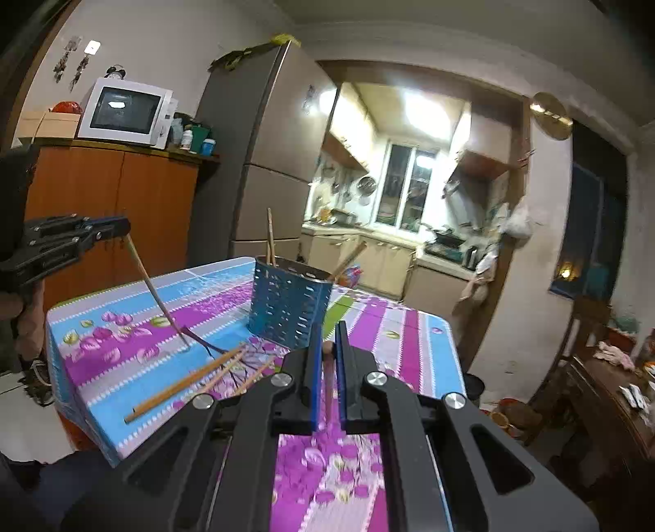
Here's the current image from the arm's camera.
(1) Seen from the camera, which is farther off, the light wooden chopstick near (215,364) or the blue utensil holder?
Solution: blue utensil holder
(2) need width of the blue utensil holder
(Unit: inches)
Solution: 5.4
(3) How far apart are the light wooden chopstick near (215,364) and the blue utensil holder near (292,292) in real space, point to point (inches)?
Solution: 6.8
